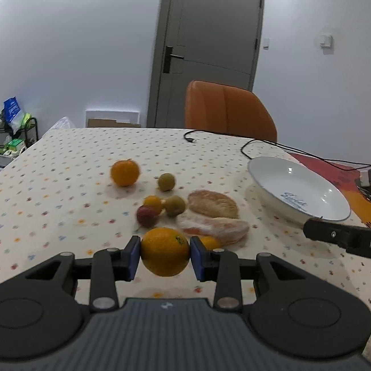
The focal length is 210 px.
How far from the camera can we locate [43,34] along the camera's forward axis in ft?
3.65

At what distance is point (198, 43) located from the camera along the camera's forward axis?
146.0 centimetres

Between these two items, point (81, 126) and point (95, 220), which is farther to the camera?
point (81, 126)

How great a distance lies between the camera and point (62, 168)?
0.32m

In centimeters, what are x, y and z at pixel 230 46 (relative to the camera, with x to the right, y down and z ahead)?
(41.1, -118.1, 151.4)

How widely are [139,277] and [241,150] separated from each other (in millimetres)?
434

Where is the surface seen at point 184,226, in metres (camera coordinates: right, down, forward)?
(0.000, 0.045, 0.236)

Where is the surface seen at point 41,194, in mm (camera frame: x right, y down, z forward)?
(-202, 13, 248)

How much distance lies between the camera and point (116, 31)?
1285mm

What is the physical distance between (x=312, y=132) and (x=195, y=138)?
925 mm

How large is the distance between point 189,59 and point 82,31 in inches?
36.22

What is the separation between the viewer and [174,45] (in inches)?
56.60

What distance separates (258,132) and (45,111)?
1.69 metres

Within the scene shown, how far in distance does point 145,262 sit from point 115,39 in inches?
69.73

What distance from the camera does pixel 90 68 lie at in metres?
1.39

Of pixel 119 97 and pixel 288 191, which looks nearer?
pixel 288 191

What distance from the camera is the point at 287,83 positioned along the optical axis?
1255mm

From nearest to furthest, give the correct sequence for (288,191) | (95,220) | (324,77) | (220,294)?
(220,294)
(95,220)
(288,191)
(324,77)

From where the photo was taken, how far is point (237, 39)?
148.1 cm

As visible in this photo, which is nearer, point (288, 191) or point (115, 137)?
point (288, 191)

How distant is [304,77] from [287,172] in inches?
43.27

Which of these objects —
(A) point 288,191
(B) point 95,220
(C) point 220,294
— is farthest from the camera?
(A) point 288,191

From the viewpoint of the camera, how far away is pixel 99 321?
47 millimetres
